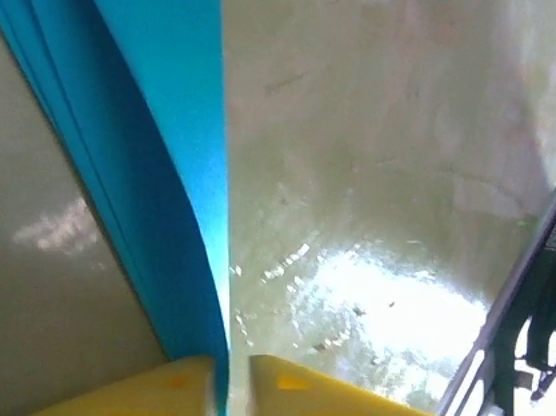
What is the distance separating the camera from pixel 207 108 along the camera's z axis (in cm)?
8.1

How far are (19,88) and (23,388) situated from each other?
41 mm

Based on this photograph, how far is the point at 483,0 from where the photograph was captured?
18.0 cm

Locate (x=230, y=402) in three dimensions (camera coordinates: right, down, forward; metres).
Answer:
(-0.010, 0.040, 0.108)

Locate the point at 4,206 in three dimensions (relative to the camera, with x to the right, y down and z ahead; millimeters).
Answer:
(-34, 0, 62)

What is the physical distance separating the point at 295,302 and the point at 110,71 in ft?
0.236

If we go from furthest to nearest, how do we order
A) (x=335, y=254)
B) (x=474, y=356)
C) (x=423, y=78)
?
1. (x=474, y=356)
2. (x=423, y=78)
3. (x=335, y=254)

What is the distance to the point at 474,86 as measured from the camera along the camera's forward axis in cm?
18.9

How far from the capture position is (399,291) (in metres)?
0.169

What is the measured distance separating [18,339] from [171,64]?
0.044 metres

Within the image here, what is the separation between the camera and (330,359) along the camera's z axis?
0.461ft

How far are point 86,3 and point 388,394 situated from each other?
0.511 ft

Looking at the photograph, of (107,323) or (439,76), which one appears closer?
(107,323)

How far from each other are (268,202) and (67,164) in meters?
0.046

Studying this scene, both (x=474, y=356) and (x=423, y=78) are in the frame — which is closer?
(x=423, y=78)

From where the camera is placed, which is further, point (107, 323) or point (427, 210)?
point (427, 210)

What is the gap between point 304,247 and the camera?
0.120m

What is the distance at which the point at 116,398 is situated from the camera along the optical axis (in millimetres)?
73

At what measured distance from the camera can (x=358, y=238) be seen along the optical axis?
0.460ft

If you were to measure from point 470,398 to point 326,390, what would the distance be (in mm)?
213

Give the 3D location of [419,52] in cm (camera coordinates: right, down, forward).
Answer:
(3.9, -4.3, 14.9)

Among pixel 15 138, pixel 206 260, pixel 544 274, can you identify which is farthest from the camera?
pixel 544 274

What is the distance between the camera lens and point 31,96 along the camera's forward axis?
0.205ft
